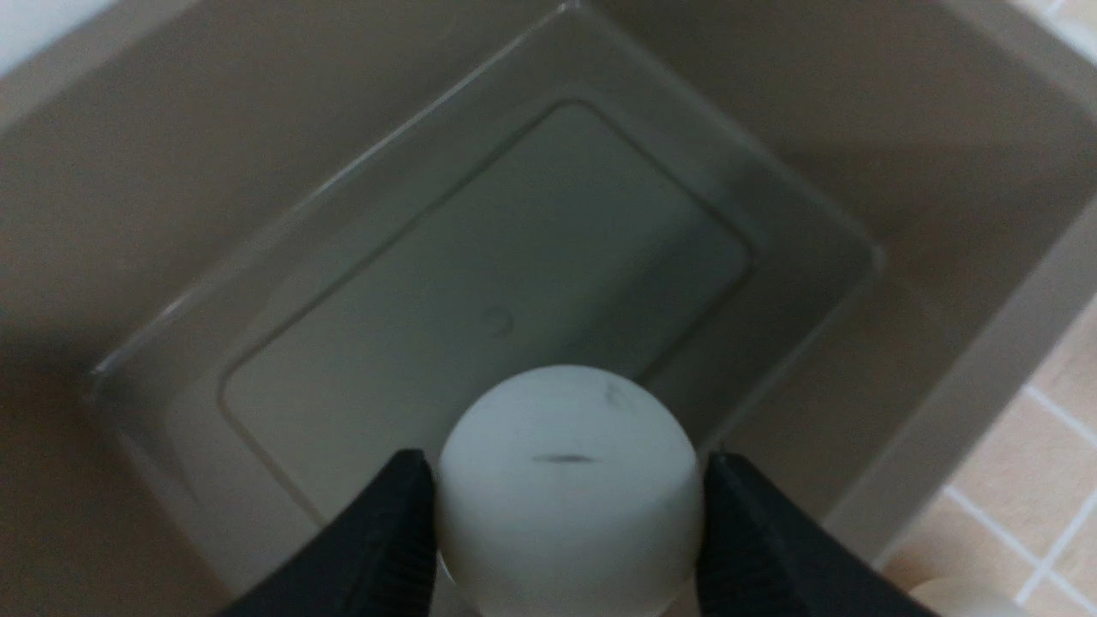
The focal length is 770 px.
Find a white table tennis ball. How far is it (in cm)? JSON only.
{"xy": [569, 519], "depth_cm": 10.1}
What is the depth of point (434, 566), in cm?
11.5
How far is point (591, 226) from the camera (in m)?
0.294
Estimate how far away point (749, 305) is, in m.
0.284
